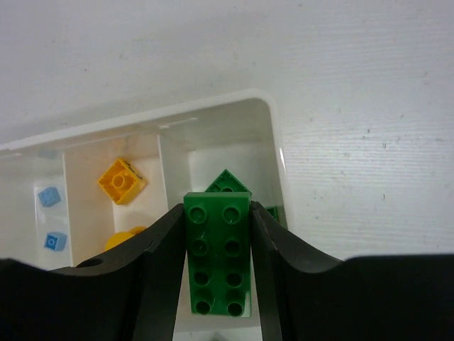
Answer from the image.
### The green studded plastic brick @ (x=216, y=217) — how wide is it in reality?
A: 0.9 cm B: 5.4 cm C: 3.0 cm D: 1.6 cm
C

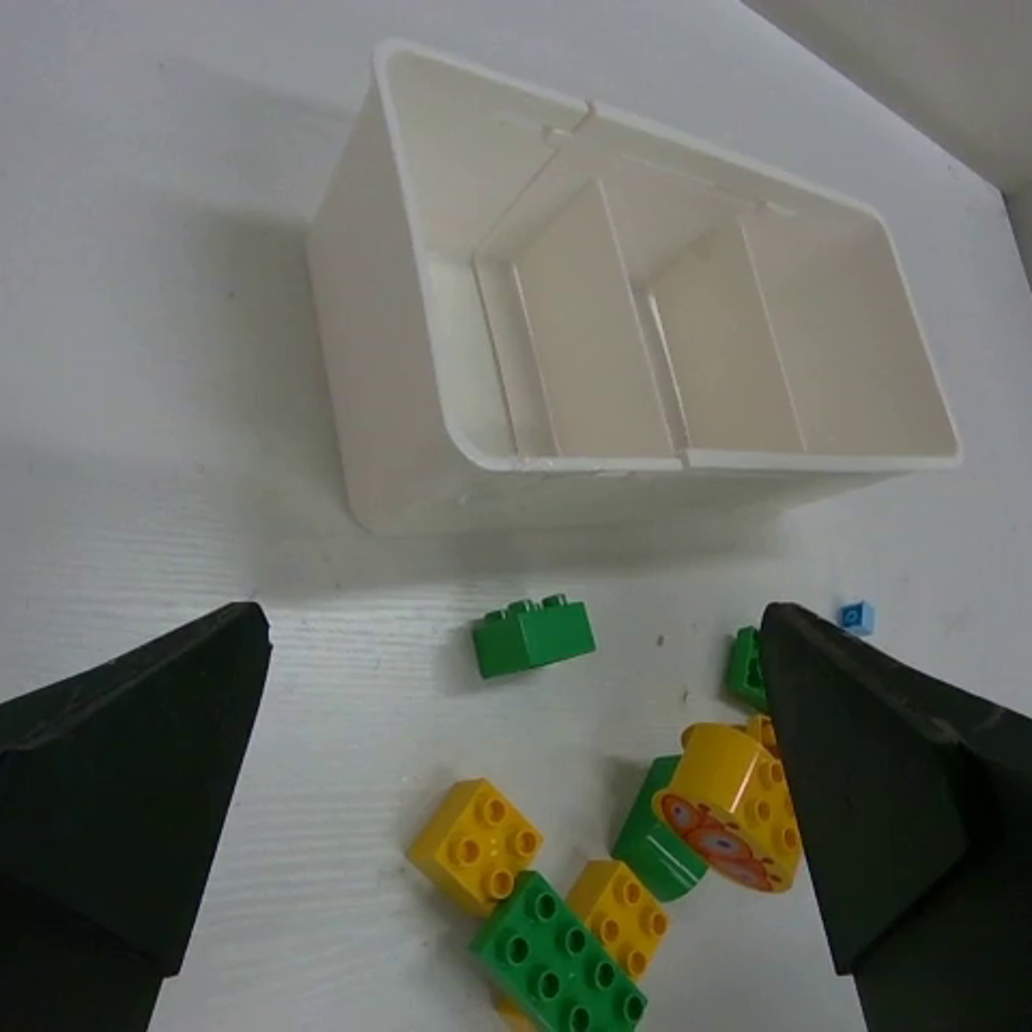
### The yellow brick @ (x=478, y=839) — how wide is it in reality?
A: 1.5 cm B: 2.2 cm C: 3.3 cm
C

